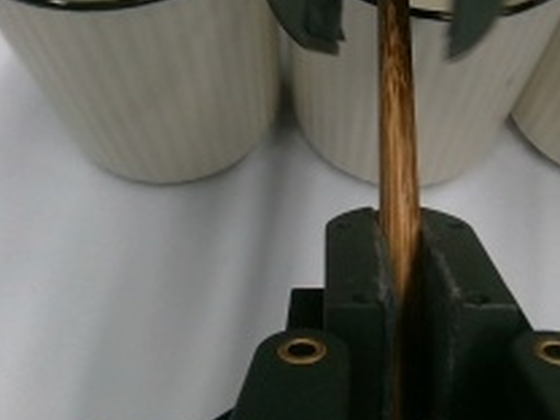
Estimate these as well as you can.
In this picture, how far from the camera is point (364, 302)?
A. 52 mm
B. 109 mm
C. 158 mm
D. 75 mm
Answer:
D
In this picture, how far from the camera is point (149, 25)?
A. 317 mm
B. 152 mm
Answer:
B
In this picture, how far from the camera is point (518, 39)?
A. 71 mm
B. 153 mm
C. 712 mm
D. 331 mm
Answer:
B
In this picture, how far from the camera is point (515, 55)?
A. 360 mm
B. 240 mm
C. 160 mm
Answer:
C
